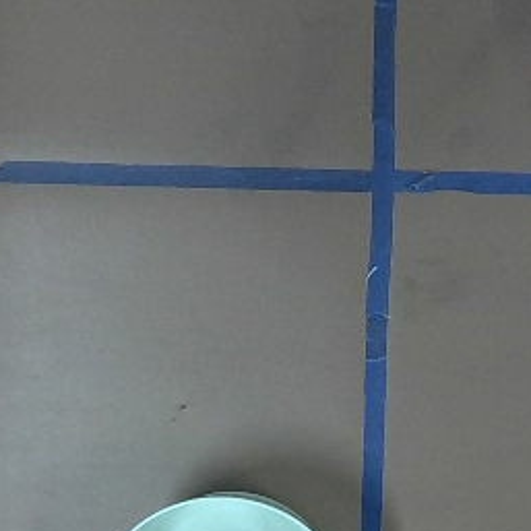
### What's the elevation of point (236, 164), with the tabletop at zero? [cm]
0 centimetres

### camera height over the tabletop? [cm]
45 centimetres

